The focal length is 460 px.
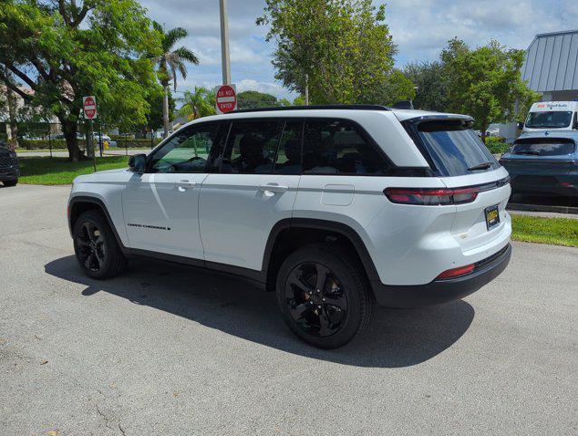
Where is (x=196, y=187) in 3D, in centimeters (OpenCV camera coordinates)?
(-86, -29, 432)

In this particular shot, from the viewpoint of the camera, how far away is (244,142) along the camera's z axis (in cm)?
418

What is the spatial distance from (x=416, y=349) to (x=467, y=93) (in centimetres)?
2484

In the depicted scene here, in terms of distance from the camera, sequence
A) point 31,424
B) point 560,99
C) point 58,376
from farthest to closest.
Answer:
point 560,99
point 58,376
point 31,424

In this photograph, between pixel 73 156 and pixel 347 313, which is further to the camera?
pixel 73 156

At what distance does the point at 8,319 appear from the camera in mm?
4388

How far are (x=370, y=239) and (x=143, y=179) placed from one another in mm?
2638

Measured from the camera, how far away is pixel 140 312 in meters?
4.55

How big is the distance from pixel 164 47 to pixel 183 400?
140ft

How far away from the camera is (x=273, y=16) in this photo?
16921 millimetres

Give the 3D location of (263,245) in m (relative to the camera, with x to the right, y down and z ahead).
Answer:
(-0.22, 0.23, 3.88)

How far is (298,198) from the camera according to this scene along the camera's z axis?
11.9 feet

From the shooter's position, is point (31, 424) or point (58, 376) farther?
point (58, 376)

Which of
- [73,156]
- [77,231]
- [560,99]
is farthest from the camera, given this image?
[560,99]

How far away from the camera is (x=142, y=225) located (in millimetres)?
4846

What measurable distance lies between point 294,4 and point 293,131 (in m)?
14.2

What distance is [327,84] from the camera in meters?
17.5

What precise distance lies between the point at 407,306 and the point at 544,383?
1.04 m

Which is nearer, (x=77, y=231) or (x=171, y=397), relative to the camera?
(x=171, y=397)

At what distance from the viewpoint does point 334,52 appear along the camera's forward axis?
1695 centimetres

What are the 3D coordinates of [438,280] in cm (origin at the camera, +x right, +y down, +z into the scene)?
(103, 43, 320)

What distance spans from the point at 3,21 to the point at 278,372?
20254 millimetres

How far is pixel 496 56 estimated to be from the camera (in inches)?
1054
